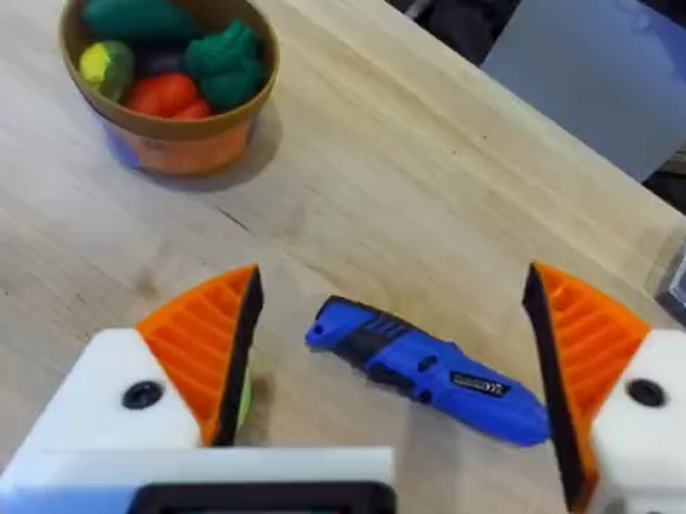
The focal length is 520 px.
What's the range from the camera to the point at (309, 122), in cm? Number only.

48.7

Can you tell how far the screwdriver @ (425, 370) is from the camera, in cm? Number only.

38.1

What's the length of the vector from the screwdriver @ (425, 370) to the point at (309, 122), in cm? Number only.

25.1

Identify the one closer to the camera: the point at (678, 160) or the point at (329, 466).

point at (329, 466)

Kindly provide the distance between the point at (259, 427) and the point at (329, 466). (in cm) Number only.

29.8

